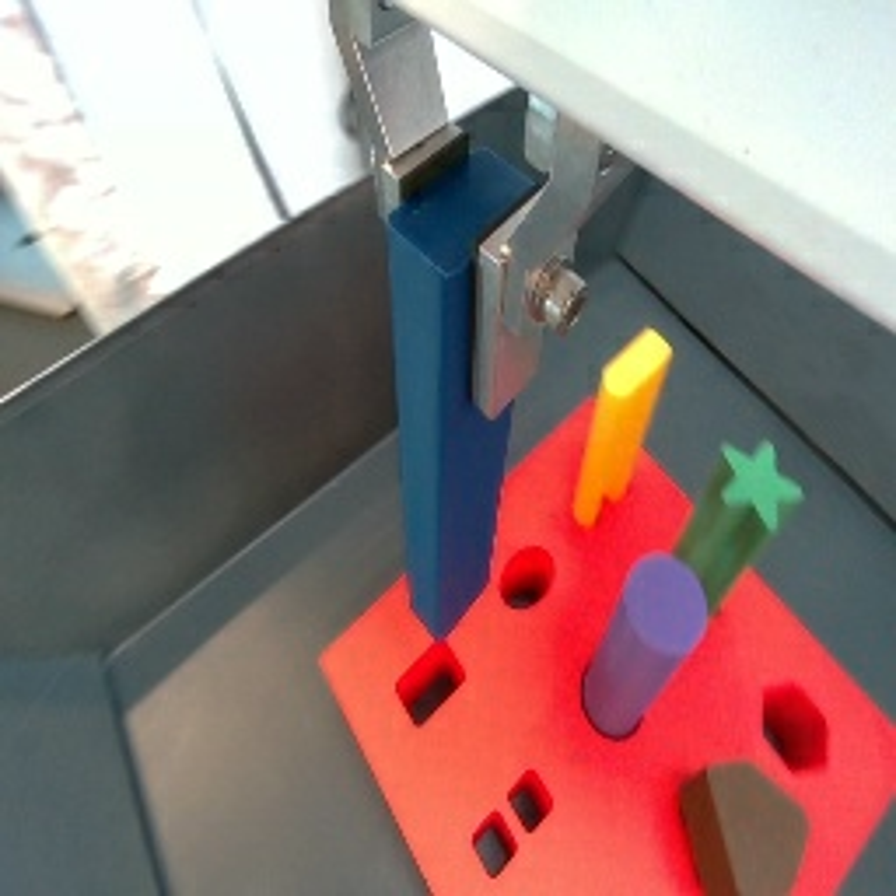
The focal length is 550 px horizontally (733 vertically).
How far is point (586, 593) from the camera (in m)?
0.33
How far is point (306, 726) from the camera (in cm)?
34.9
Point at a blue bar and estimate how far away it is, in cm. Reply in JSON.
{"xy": [453, 456], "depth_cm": 16.4}
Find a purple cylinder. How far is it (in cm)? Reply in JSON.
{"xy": [659, 621], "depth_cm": 21.6}
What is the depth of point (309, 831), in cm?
32.3
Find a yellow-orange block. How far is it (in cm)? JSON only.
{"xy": [631, 379], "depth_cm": 26.7}
